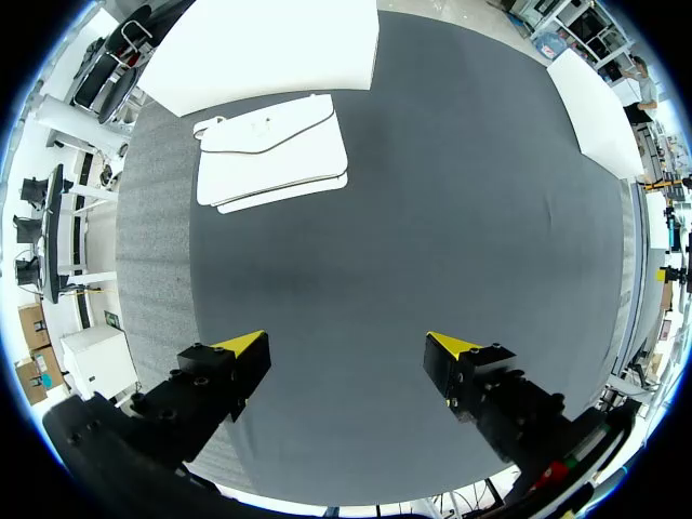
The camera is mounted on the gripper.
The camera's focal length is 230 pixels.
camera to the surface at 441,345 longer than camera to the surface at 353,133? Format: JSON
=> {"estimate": false}
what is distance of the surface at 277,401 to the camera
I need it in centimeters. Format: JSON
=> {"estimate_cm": 32.7}
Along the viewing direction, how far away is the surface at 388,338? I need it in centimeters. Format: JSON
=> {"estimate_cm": 32.1}
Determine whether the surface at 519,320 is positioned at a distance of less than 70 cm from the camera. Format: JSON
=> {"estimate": true}
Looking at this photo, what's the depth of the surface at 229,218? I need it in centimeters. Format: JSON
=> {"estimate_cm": 31.6}
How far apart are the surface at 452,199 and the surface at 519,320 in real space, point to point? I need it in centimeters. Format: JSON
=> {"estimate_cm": 25.7}
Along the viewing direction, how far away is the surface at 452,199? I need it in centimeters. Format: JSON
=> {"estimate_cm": 31.3}
